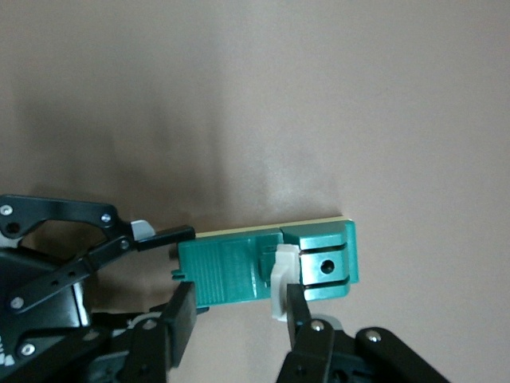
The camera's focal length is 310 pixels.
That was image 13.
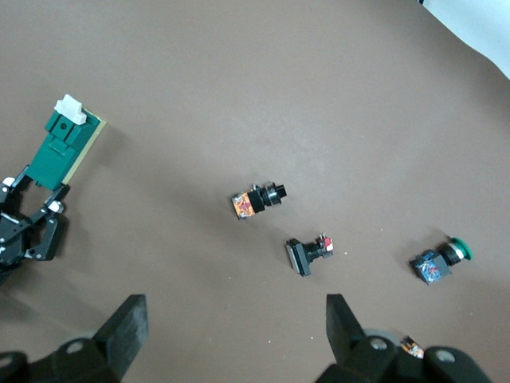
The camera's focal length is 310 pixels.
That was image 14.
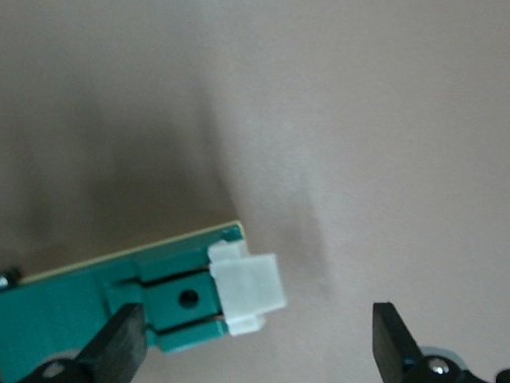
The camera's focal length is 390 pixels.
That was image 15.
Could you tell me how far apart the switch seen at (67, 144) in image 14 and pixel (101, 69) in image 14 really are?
My estimate is 4.8 in.
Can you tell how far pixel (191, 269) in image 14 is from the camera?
That's 18.5 in.
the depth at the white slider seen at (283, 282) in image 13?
6.3 in.
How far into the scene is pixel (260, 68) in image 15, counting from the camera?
Pixel (260, 68) in image 15 sits about 8.4 in away.
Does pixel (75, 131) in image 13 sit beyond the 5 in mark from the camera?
yes
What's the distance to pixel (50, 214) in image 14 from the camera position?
Close to 16.8 in.
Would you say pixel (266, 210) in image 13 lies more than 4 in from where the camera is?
yes
